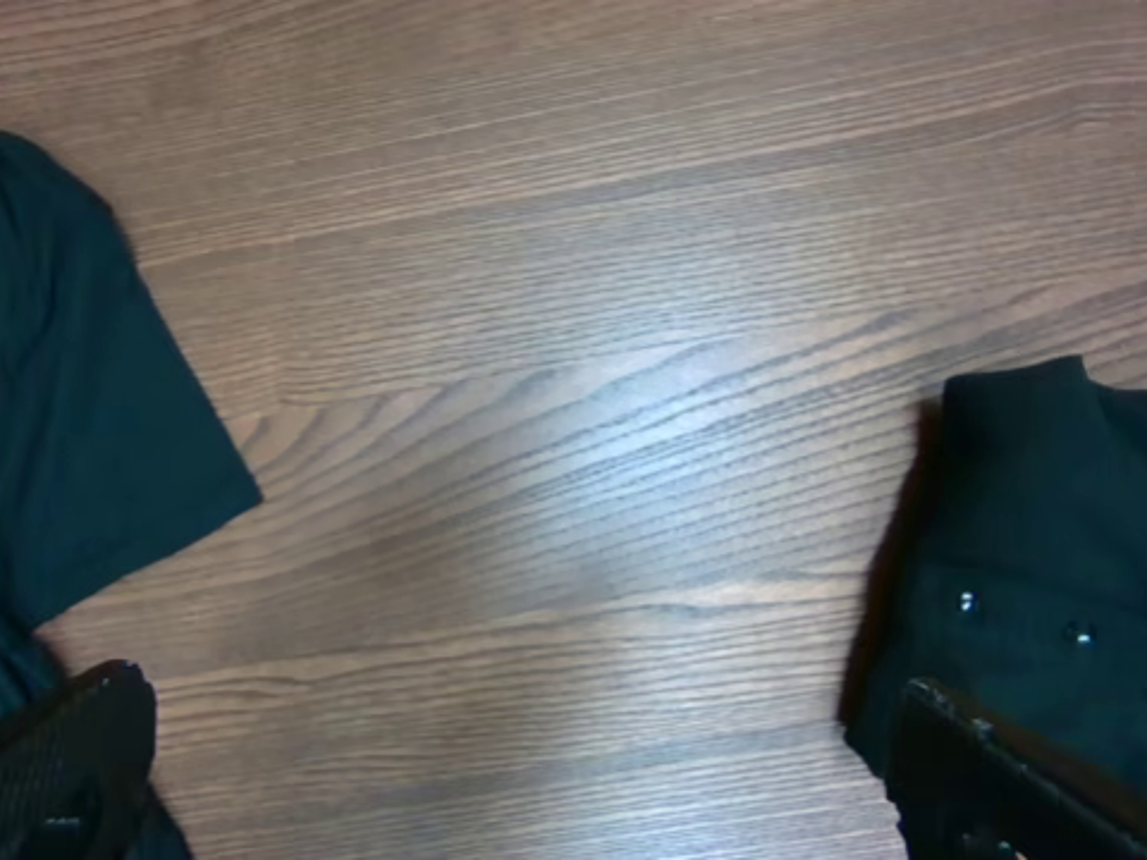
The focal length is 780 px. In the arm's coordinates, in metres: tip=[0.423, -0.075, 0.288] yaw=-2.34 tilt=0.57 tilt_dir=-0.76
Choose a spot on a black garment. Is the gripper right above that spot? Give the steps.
Black garment: at (1088, 607)
Going straight down, the gripper lands at: (526, 568)
Offset right in the image ≈ 0.236 m
Offset up in the image ≈ -0.009 m
Image right, in the arm's axes = (cos(yaw), sin(yaw)) = (cos(-2.34), sin(-2.34)) = (-0.696, -0.718)
Image up, in the arm's axes = (-sin(yaw), cos(yaw)) = (0.718, -0.696)
Move = offset right × image right + offset up × image up = 0.236 × (-0.696, -0.718) + (-0.009) × (0.718, -0.696) = (-0.171, -0.163) m
New position = tip + move = (0.423, -0.075) + (-0.171, -0.163) = (0.252, -0.238) m
Distance to move = √((-0.171)² + (-0.163)²) = 0.236 m
Lined up (within 0.02 m)? 0.236 ≥ 0.02, so no
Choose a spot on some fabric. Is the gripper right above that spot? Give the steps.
Fabric: at (1, 462)
Going straight down, the gripper lands at: (526, 568)
Offset right in the image ≈ -0.264 m
Offset up in the image ≈ 0.049 m
Image right, in the arm's axes = (cos(yaw), sin(yaw)) = (cos(-2.34), sin(-2.34)) = (-0.696, -0.718)
Image up, in the arm's axes = (-sin(yaw), cos(yaw)) = (0.718, -0.696)
Move = offset right × image right + offset up × image up = -0.264 × (-0.696, -0.718) + 0.049 × (0.718, -0.696) = (0.219, 0.155) m
New position = tip + move = (0.423, -0.075) + (0.219, 0.155) = (0.642, 0.080) m
Distance to move = √(0.219² + 0.155²) = 0.268 m
Lined up (within 0.02 m)? 0.268 ≥ 0.02, so no
